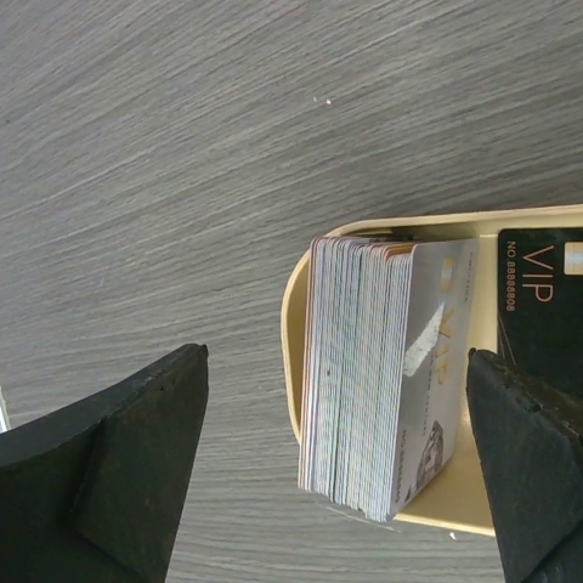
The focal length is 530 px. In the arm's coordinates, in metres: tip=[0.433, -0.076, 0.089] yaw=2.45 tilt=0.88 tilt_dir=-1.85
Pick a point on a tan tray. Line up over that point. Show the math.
Tan tray: at (289, 328)
Going straight down, the gripper lands at: (356, 348)
Error right in the image ~ -0.033 m
Error up in the image ~ 0.002 m
Image right, in the arm's axes = (cos(yaw), sin(yaw)) = (cos(2.45), sin(2.45)) = (-0.770, 0.638)
Image up, in the arm's axes = (-sin(yaw), cos(yaw)) = (-0.638, -0.770)
Move = error right * image right + error up * image up = -0.033 * (-0.770, 0.638) + 0.002 * (-0.638, -0.770) = (0.024, -0.023) m
New position = tip + move = (0.433, -0.076) + (0.024, -0.023) = (0.457, -0.099) m
Length of the move = sqrt(0.024**2 + (-0.023)**2) = 0.033 m
Already lined up (within 0.02 m)? 0.033 >= 0.02, so no
